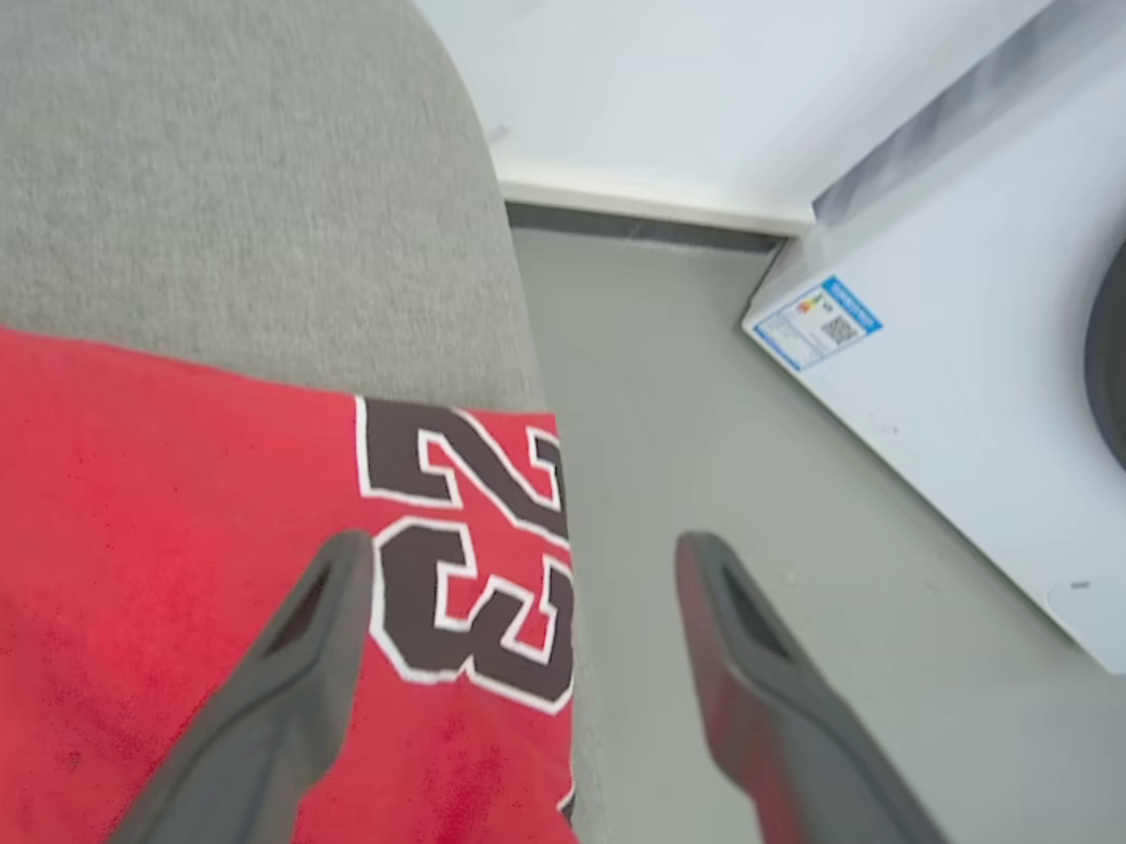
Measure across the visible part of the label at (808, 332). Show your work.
Actual span ≈ 9.8 cm
Edge pixels: (775, 354), (857, 300)
Span in pixels = √((857 − 775)² + (354 − 300)²) = 98 px
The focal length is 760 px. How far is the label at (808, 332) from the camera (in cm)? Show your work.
Depth = focal length × actual span ÷ span in pixels = 760 × 9.8 ÷ 98 = 76.0 cm
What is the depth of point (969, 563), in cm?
89.8
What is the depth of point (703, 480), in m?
0.742
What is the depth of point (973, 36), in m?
0.566
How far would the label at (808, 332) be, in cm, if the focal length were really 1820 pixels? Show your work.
Depth = focal length × actual span ÷ span in pixels = 1820 × 9.8 ÷ 98 = 182.0 cm
